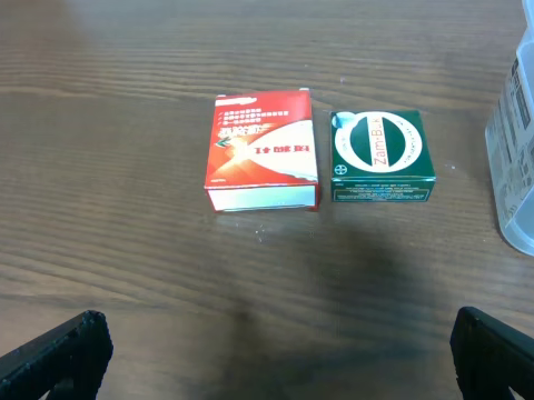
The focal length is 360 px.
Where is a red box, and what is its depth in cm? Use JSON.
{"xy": [263, 177], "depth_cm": 22.6}
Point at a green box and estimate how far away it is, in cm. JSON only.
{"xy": [382, 162], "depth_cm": 22.7}
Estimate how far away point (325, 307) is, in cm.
20.4
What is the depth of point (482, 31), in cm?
33.7
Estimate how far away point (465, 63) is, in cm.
31.3
